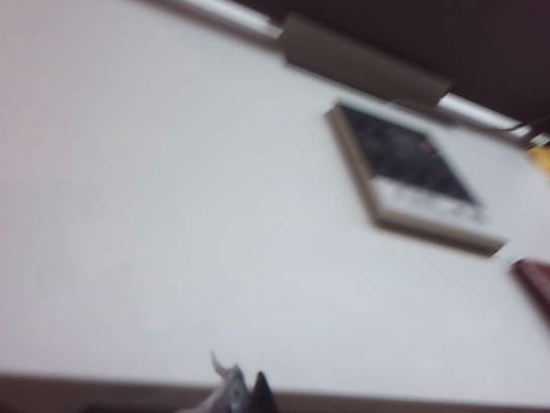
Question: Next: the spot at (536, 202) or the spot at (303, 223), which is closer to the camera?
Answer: The spot at (303, 223) is nearer.

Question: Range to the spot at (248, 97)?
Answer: Approximately 59.7 cm.

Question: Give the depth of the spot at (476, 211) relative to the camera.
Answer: 56.4 cm or so.

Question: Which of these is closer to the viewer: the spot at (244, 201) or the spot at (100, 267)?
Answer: That's the spot at (100, 267).

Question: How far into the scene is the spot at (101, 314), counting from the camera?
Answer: 27.6 cm.

